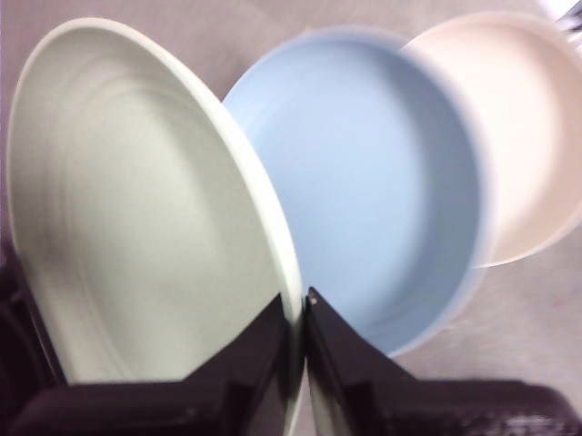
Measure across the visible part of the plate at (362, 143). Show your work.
True size ≈ 18.2 cm
Edge pixels: (311, 35), (437, 328)
Size in the image = √((437 − 311)² + (328 − 35)²) = 319 px
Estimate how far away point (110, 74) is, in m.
0.153
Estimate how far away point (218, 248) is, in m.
0.154
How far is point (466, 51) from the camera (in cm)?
33.6
